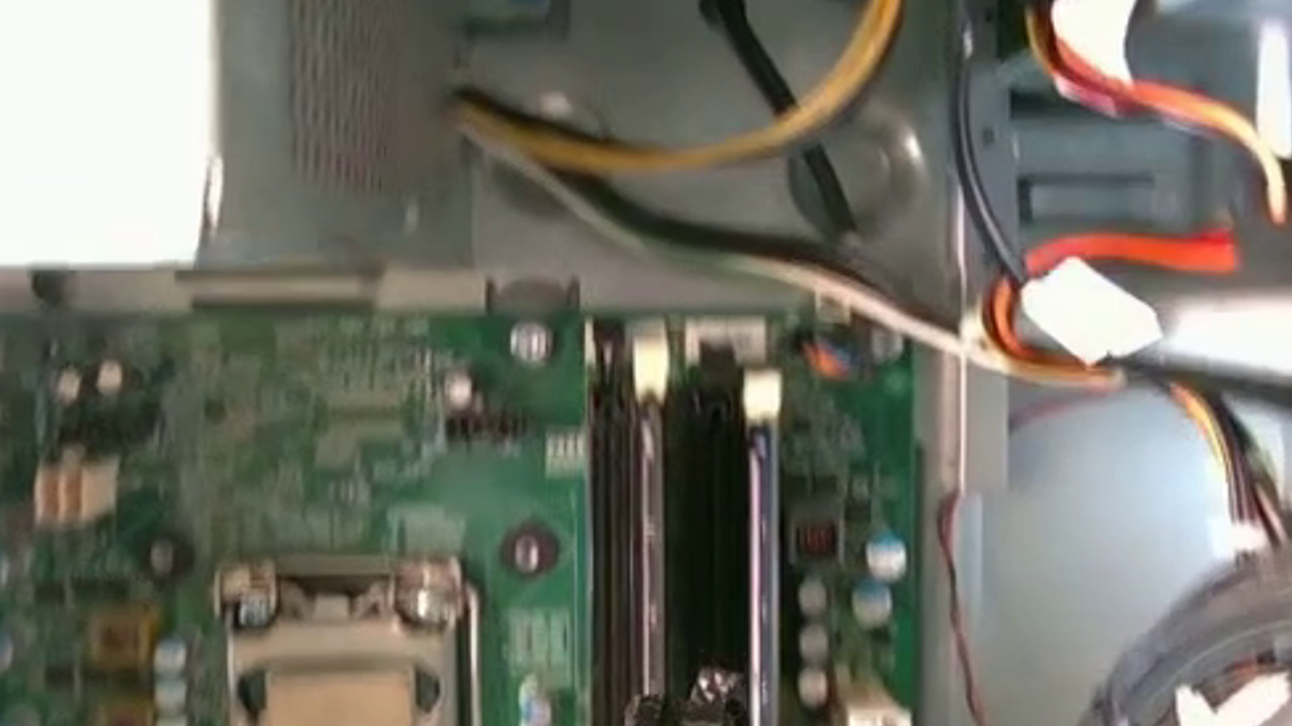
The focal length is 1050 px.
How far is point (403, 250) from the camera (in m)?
0.148
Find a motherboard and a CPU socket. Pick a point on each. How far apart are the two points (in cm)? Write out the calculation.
Motherboard: pixel (162, 605), depth: about 21.6 cm
CPU socket: pixel (350, 655), depth: about 21.3 cm
Offset in the image plane: about 4.1 cm
Depth offset = 21.6 - 21.3 = 0.3 cm
Distance = sqrt(offset in the image plane^2 + depth offset^2) = sqrt(4.1^2 + 0.3^2) = 4.1 cm
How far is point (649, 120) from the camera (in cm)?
22.6
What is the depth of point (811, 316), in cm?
21.7
